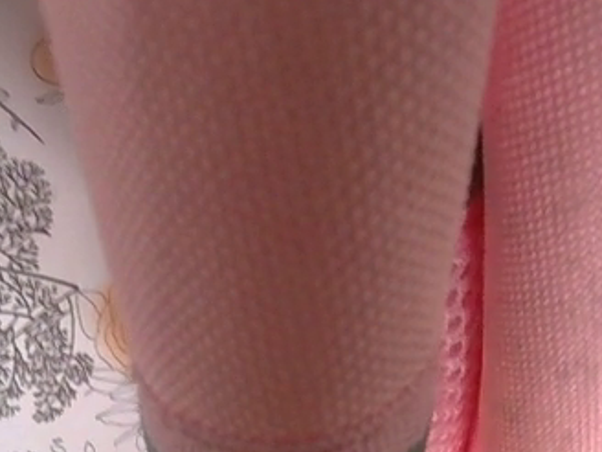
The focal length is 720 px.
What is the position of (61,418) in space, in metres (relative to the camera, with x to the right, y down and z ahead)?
(-0.069, 0.055, 0.197)

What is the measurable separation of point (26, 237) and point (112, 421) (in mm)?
66

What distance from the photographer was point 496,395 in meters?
0.09

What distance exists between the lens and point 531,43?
76 millimetres

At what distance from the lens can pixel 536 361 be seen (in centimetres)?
8.8

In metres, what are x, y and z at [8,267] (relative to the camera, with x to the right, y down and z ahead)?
(-0.075, 0.010, 0.177)

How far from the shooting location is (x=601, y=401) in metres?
0.09

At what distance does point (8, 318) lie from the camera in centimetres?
18.0

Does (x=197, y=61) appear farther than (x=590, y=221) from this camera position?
No

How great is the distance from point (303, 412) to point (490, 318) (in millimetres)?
42

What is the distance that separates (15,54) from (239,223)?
0.14 m

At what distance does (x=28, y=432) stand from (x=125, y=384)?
1.26 inches

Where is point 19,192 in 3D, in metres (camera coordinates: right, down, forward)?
(-0.071, -0.009, 0.176)

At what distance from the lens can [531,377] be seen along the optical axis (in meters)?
0.09

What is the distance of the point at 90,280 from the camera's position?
0.20 m

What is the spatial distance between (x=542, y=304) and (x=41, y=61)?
0.14 meters

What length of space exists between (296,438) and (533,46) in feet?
0.15

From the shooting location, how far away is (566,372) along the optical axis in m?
0.09

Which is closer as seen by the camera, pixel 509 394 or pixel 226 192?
pixel 226 192

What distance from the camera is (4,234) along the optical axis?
6.89 inches
